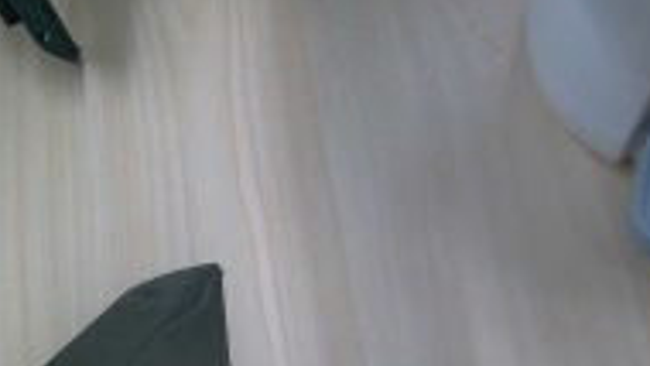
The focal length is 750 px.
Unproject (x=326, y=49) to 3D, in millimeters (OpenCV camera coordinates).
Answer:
(2, -45, 263)

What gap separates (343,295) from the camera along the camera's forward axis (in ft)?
0.720

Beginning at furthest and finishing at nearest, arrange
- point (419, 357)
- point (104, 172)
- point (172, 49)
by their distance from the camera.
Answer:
point (172, 49), point (104, 172), point (419, 357)

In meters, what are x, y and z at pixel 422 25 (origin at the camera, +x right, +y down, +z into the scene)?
(0.035, -0.054, 0.263)

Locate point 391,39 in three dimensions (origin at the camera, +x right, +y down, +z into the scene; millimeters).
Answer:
(24, -49, 262)

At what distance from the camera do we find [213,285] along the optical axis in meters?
0.095

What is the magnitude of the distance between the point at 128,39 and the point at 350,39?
76 mm

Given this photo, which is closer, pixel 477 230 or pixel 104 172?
pixel 477 230

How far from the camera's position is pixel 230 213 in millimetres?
237

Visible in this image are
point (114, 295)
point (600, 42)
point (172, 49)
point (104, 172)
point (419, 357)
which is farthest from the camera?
point (172, 49)

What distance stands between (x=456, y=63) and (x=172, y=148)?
98mm

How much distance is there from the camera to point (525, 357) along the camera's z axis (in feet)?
0.667

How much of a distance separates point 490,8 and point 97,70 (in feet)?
0.446

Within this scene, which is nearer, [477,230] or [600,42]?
[600,42]

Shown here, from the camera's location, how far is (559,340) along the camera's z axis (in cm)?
20.4

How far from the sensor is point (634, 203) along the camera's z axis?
0.190 m

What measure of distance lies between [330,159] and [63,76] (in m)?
0.096

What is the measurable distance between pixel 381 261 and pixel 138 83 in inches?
4.12

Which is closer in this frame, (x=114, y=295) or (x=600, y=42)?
(x=600, y=42)

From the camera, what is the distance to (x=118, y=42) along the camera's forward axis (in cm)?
27.4

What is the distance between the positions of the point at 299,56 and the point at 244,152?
0.040 metres

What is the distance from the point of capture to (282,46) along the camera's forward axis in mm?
266

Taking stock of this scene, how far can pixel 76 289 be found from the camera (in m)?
0.232
